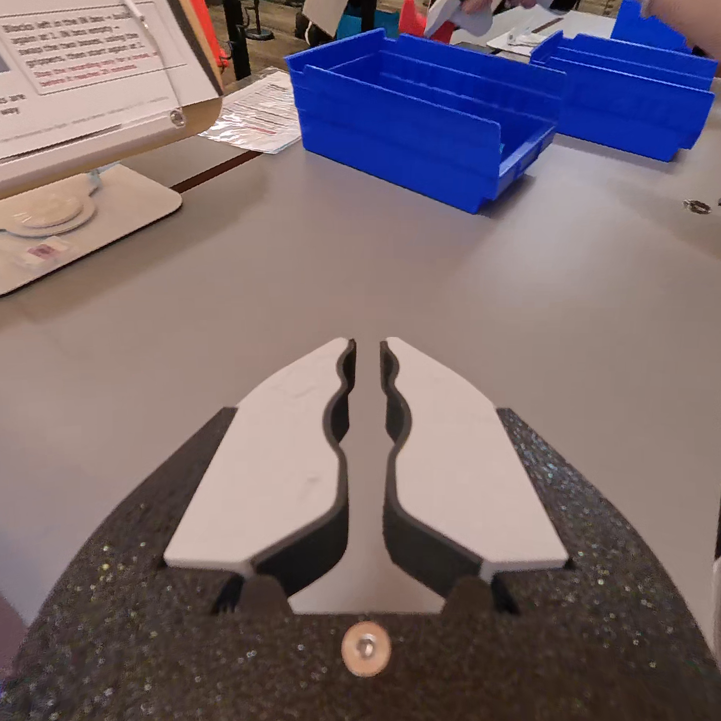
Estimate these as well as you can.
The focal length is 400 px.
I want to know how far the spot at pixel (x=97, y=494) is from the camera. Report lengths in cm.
It's roughly 24.9 cm from the lens.
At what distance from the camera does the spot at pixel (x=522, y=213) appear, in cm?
48.6 cm, roughly.
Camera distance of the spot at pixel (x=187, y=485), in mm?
75 mm from the camera.
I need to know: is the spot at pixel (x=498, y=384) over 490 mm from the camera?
No.
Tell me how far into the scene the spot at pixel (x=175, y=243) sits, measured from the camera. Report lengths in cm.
42.1 cm, roughly.
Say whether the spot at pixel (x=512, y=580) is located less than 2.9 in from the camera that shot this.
Yes.
